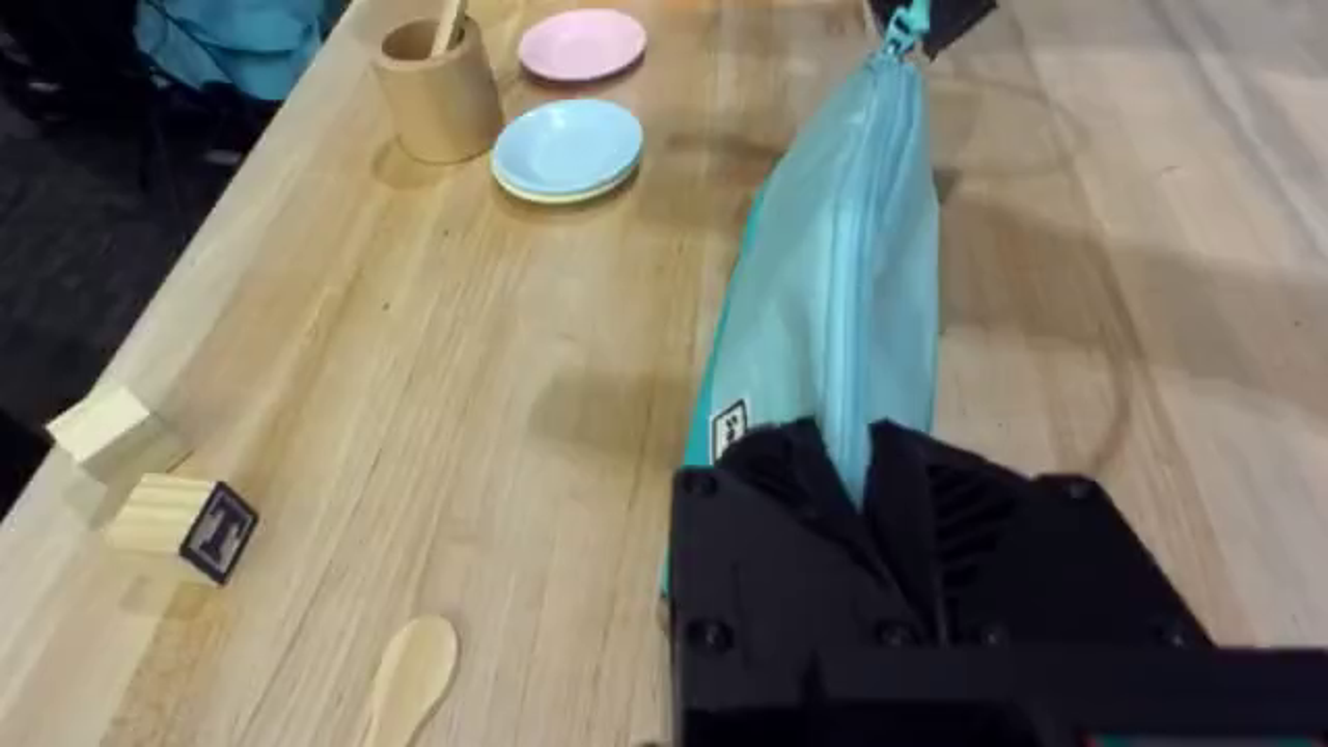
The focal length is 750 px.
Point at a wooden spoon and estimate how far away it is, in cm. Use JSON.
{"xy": [418, 667], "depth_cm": 24.8}
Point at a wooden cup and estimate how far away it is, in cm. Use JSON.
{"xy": [440, 90], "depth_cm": 38.7}
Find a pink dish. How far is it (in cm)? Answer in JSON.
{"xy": [584, 42], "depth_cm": 47.5}
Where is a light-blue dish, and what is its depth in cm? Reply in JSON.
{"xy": [569, 146], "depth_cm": 40.5}
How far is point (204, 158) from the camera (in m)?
1.94
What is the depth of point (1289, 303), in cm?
31.5
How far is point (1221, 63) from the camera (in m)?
0.42
